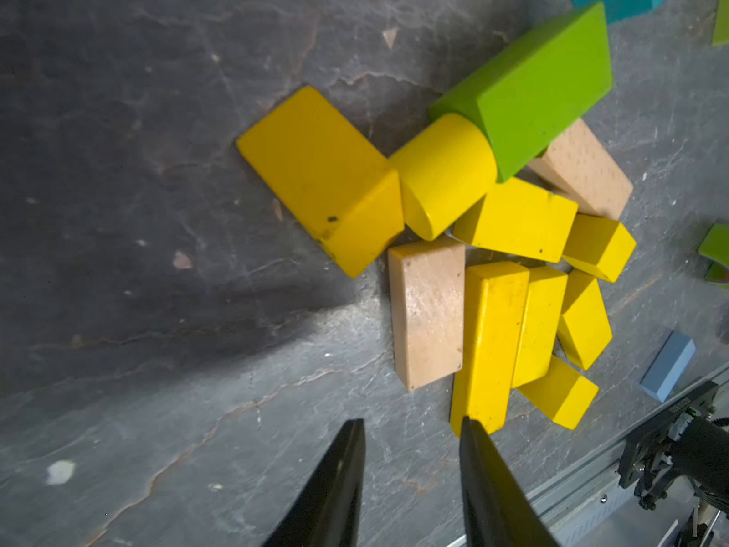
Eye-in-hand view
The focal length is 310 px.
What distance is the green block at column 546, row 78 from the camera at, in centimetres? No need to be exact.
About 10 centimeters.
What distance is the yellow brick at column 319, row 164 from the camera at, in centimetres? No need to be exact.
About 9 centimeters.
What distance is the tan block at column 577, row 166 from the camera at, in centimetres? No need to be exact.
About 14 centimeters.
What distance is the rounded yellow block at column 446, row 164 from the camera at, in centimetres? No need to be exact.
About 10 centimeters.
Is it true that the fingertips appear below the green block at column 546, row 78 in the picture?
Yes.
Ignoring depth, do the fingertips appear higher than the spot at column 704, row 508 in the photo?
Yes.
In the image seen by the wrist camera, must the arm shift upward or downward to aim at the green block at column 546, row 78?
Up from the camera's view.
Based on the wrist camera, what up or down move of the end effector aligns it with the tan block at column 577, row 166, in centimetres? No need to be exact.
About 6 centimeters up.
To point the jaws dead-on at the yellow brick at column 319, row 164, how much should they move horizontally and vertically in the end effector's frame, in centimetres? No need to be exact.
Move the gripper 3 centimeters to the left and 7 centimeters up.
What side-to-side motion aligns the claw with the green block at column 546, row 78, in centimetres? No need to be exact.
Something like 4 centimeters to the right.
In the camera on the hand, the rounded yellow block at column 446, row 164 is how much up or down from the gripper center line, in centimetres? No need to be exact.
Jog 7 centimeters up.
